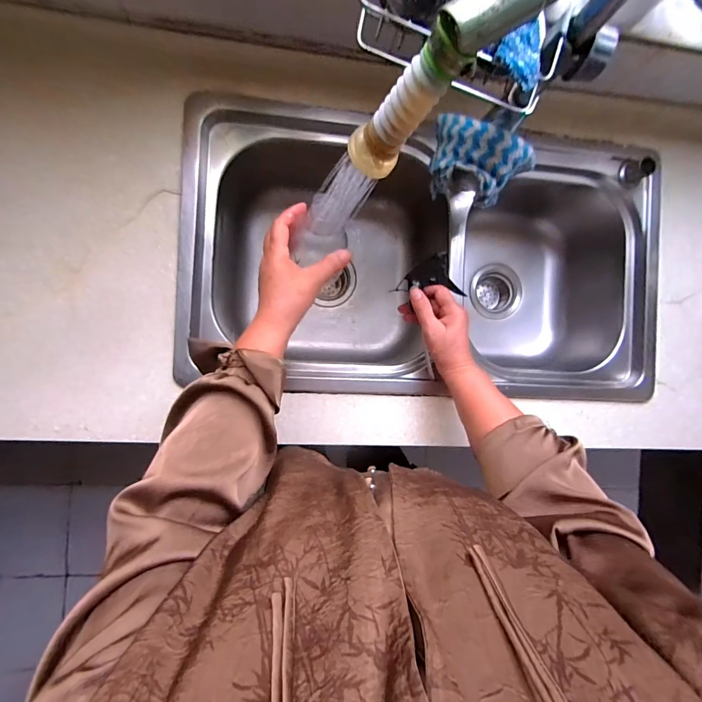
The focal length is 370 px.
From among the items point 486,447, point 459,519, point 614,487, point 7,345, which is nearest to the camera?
point 459,519

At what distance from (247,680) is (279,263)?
1.088ft

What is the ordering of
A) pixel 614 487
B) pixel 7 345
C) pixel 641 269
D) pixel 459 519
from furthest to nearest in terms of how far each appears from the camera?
pixel 614 487 → pixel 641 269 → pixel 7 345 → pixel 459 519

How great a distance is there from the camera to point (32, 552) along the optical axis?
4.821 feet

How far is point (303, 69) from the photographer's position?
1.852 ft

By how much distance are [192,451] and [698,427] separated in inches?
29.84

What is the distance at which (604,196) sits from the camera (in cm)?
61.3

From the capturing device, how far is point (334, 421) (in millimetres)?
524

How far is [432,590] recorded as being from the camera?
219mm

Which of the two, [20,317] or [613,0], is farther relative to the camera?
[20,317]

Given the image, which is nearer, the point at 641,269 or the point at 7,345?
the point at 7,345

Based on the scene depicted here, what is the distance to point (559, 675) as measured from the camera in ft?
0.571

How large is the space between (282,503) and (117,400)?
0.323 metres

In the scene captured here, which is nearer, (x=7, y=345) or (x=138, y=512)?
(x=138, y=512)

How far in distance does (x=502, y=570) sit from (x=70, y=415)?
527mm

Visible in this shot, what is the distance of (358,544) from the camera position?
0.242 metres

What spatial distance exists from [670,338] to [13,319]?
95.3cm

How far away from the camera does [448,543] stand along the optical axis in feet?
0.805

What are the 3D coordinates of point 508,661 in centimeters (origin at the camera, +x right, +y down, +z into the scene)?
(7.6, 14.9, 17.7)

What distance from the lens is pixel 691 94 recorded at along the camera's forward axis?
593 millimetres

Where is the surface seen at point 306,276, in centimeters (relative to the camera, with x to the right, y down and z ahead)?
(-4.7, -7.9, 38.9)

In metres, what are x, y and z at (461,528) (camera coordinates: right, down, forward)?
(0.077, 0.124, 0.256)

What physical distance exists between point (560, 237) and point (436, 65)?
1.966 feet
